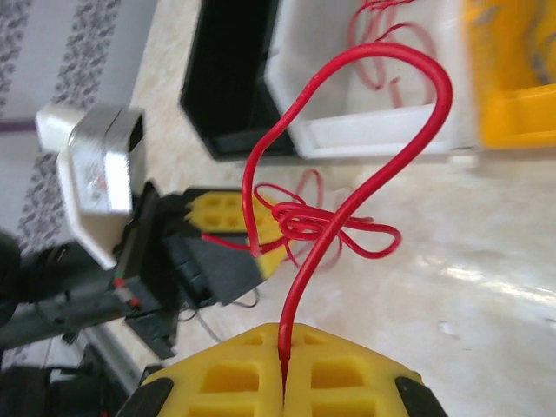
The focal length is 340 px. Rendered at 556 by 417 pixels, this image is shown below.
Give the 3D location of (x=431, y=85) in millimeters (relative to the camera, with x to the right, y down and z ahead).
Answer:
(102, -85, 227)

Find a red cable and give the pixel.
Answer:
(313, 221)

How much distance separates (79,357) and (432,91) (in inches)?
25.37

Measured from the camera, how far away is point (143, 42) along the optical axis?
0.731 meters

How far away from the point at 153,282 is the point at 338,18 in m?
0.229

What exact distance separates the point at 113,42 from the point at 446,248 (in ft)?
2.468

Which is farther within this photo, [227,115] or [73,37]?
[73,37]

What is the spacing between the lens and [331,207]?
269 millimetres

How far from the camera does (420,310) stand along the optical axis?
0.680 ft

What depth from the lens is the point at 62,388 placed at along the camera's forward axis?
430 mm

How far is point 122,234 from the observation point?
0.194 metres

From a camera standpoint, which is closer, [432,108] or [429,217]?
[432,108]

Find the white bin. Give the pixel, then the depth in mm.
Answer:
[365, 134], 213 mm

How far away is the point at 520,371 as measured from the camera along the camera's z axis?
0.169 meters

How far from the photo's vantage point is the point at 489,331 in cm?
18.1

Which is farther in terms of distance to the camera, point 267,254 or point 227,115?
point 227,115

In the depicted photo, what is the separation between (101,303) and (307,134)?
0.168 metres

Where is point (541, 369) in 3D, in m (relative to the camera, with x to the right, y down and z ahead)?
(0.127, 0.076, 0.163)

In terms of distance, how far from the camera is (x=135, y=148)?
169 millimetres
